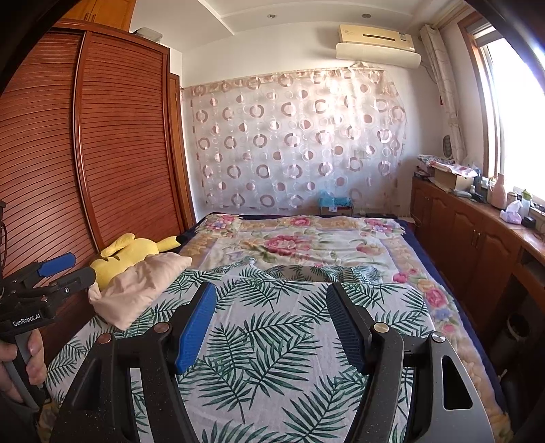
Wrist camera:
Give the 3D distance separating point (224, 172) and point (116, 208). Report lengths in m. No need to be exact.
1.4
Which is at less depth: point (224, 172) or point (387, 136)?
point (387, 136)
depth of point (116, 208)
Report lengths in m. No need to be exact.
0.8
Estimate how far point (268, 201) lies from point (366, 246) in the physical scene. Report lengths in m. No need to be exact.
1.3
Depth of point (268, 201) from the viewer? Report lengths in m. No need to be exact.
2.1
